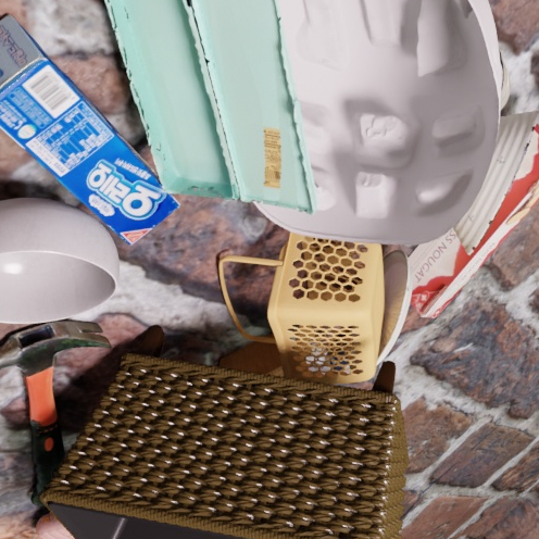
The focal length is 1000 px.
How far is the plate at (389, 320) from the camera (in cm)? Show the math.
Opposite edges: (403, 251), (369, 383)
True size ~ 16.1 cm
Apparent size = sqrt((403 - 369)**2 + (383 - 251)**2) = 136 px
Distance from the camera = focal length * true size / apparent size = 1000 * 16.1 / 136 = 118.4 cm
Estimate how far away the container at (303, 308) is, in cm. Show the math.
Opposite edges: (222, 295), (385, 295)
True size ~ 17.6 cm
Apparent size = 385 - 222 = 163 px
Distance from the camera = focal length * true size / apparent size = 1000 * 17.6 / 163 = 108.0 cm
